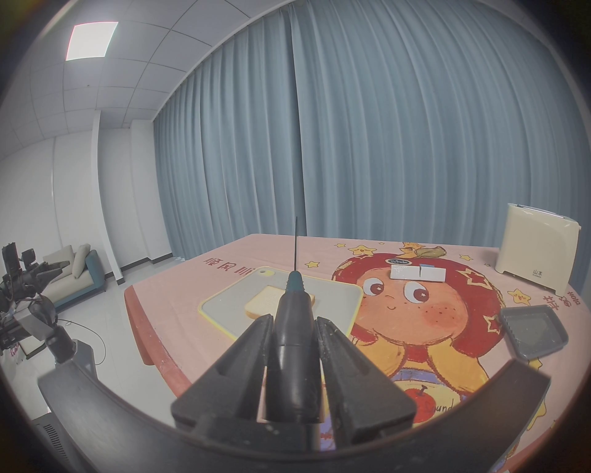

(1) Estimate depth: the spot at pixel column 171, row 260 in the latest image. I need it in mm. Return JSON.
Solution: {"estimate_mm": 2531}
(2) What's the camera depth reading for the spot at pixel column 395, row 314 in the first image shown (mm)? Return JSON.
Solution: {"estimate_mm": 203}
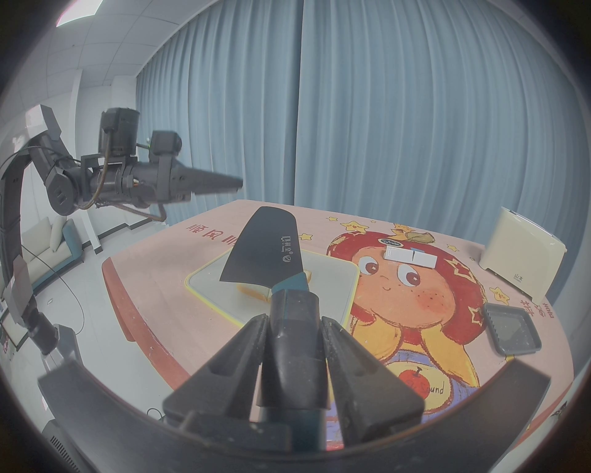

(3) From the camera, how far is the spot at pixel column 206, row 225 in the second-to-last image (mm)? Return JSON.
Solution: {"estimate_mm": 1813}
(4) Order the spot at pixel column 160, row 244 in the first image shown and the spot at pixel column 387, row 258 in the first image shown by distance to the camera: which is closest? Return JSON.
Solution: {"estimate": "spot at pixel column 387, row 258 in the first image shown"}
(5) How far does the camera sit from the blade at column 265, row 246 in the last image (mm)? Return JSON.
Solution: {"estimate_mm": 129}
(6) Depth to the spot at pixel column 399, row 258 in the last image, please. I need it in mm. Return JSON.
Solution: {"estimate_mm": 293}
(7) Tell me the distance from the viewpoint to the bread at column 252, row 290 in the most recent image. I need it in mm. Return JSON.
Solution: {"estimate_mm": 217}
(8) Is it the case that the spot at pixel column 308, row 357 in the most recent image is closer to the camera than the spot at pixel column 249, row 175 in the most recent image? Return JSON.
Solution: {"estimate": true}
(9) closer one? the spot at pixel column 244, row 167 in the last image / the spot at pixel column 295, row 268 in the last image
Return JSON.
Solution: {"estimate": "spot at pixel column 295, row 268 in the last image"}
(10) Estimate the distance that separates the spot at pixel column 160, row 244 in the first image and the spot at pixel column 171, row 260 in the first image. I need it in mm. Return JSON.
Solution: {"estimate_mm": 397}
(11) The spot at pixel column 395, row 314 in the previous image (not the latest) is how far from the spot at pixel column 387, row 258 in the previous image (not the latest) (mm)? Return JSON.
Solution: {"estimate_mm": 210}
